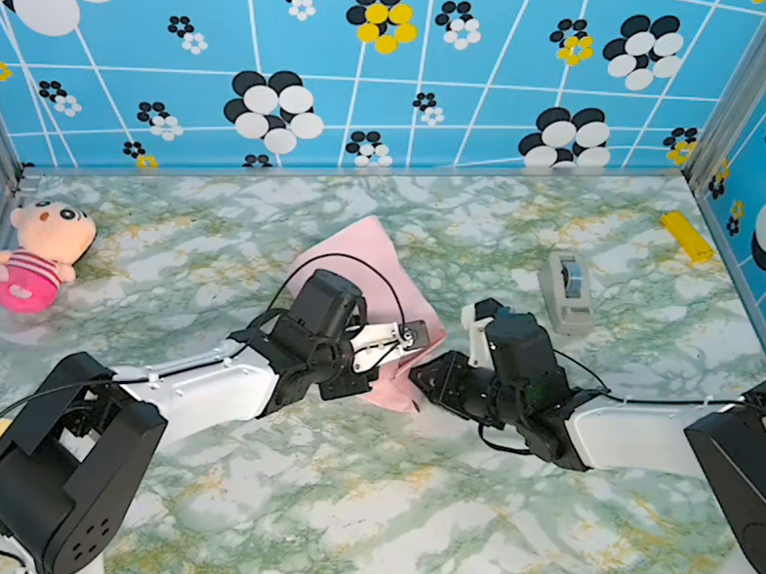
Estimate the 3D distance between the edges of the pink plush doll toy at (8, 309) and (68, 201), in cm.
17.6
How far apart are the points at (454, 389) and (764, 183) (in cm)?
62.3
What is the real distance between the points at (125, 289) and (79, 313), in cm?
7.3
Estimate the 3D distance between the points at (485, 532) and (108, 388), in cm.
54.2
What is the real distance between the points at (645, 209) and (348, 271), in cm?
65.5
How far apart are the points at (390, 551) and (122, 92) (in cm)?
78.4
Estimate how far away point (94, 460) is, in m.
0.485
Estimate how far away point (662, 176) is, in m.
1.246
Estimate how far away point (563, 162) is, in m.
1.263
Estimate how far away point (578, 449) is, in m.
0.684
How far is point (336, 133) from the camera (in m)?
1.223
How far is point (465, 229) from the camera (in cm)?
115.5
